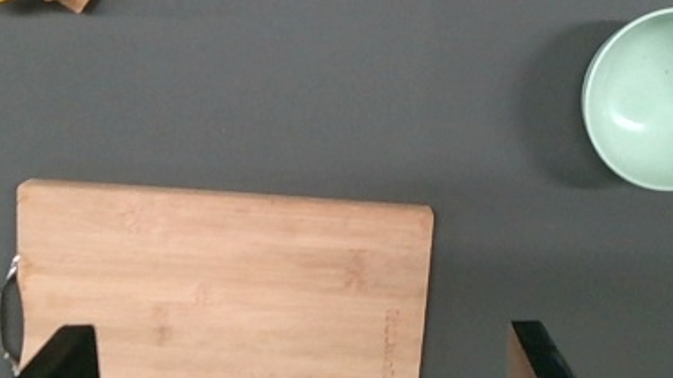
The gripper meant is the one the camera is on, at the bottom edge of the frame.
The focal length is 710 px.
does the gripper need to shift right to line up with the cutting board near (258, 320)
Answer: no
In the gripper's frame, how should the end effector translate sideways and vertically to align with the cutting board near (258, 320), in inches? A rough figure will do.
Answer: left: 3; down: 6
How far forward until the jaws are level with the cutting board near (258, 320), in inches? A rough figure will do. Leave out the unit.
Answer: 16
